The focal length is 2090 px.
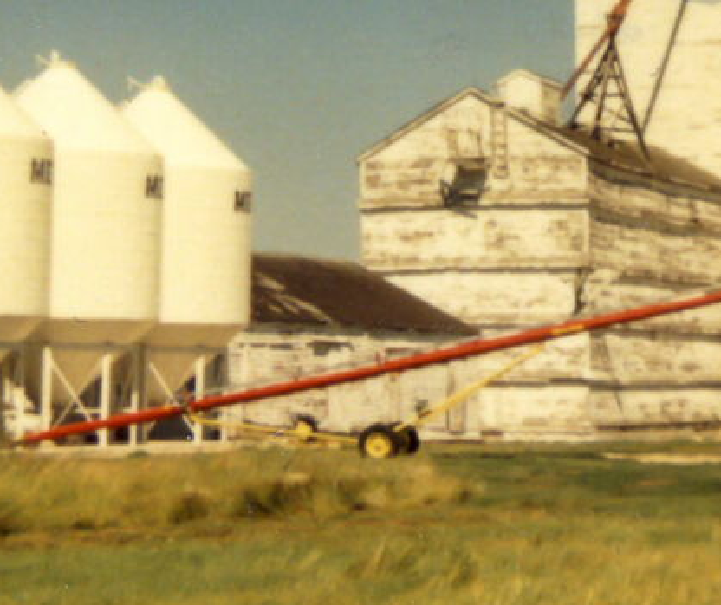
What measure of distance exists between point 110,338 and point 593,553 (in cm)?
1590

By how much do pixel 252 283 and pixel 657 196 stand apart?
14237mm

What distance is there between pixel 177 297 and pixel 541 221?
660 inches

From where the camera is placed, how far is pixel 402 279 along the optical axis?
50567 millimetres

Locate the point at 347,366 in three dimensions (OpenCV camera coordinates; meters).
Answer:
(-0.25, 1.28, 42.44)

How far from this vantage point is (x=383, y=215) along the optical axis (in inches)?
2018

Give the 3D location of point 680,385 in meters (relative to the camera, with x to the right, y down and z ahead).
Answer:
(7.98, 2.10, 52.12)

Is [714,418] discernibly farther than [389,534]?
Yes

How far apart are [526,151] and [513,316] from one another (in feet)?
12.8

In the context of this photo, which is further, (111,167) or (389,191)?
(389,191)

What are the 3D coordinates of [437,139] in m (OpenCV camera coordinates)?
(1.86, -3.95, 50.65)

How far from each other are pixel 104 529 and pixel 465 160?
28.9 m

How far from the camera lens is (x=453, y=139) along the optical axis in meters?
50.2

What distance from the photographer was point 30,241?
96.5ft

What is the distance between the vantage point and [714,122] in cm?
5698

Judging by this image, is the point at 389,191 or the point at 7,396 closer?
the point at 7,396

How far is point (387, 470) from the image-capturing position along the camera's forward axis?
1018 inches

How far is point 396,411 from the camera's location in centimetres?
4441

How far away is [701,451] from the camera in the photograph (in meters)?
40.0

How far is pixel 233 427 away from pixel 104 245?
4568 millimetres

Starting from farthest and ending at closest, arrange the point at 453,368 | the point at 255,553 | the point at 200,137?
the point at 453,368 → the point at 200,137 → the point at 255,553

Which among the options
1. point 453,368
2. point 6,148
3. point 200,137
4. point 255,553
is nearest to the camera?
point 255,553

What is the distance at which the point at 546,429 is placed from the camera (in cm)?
4784
